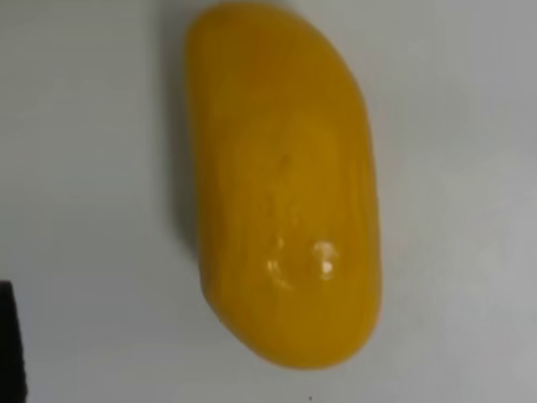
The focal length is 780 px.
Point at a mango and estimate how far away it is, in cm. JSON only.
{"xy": [290, 245], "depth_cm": 23.5}
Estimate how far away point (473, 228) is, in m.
0.278
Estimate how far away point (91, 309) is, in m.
0.273
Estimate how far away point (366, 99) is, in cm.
27.0
